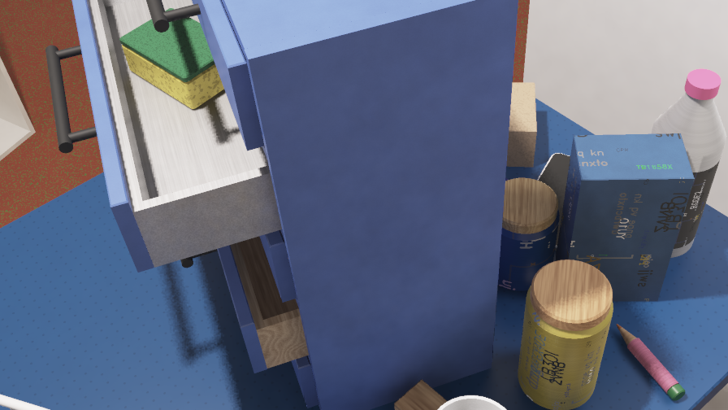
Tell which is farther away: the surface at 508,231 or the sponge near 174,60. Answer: The surface at 508,231
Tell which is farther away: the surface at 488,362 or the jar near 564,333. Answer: The surface at 488,362
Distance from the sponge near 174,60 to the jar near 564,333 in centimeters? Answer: 40.5 cm
